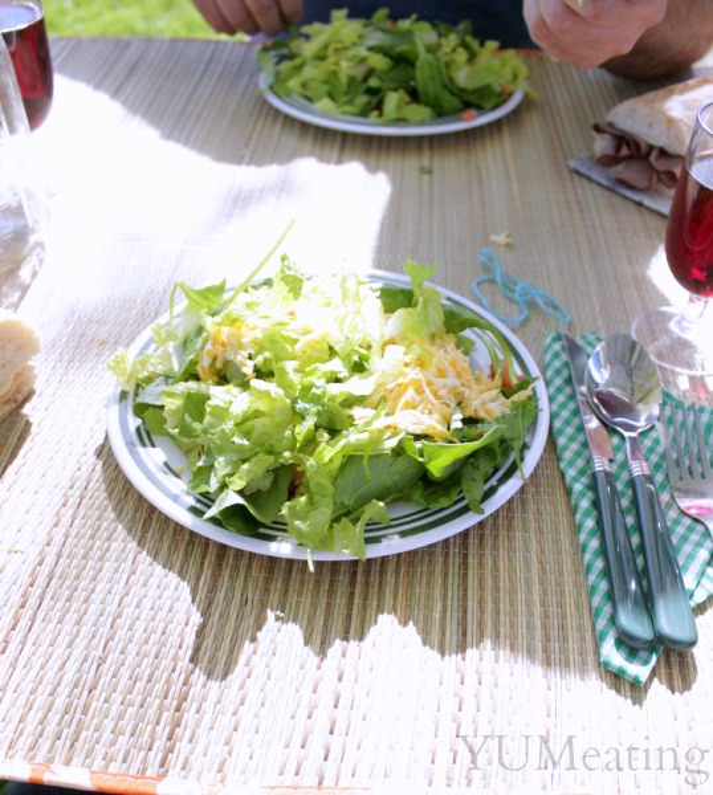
[request] the depth at the silver spoon at [632, 416] (cm)?
[reply] 66.7 centimeters, roughly.
[request] Judging from the image, how far is the silver spoon at [632, 416] from the table knife at [611, 516] (cm)?
[reply] My estimate is 8.2 centimeters.
[request] closest to cam between the stemmed glass at [688, 264] and the white plate with green stripe at [274, 539]?
[reply] Closer: the white plate with green stripe
[request] Measure how far the stemmed glass at [688, 264] and the white plate with green stripe at [274, 539] are from each other. Use cm.
[reply] The distance is about 31.7 centimeters.
[request] Ranking pixel [423, 354] and pixel [154, 224] by distance from the camera, which comes out farther?
[reply] Pixel [154, 224] is the more distant one.
